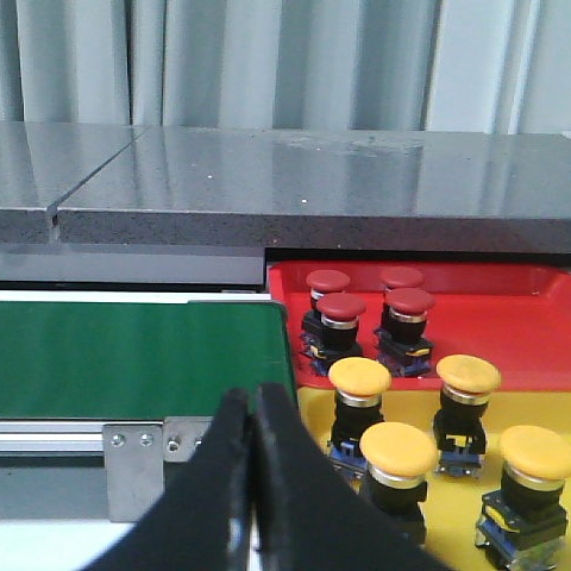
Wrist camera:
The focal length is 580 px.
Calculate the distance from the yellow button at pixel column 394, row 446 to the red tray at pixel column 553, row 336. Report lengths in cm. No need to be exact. Approximately 35 cm.
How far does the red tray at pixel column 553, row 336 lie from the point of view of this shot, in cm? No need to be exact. Approximately 57 cm.
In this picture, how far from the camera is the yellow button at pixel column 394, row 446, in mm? Approximately 298 mm.
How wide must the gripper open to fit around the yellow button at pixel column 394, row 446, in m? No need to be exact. Approximately 0.04 m.
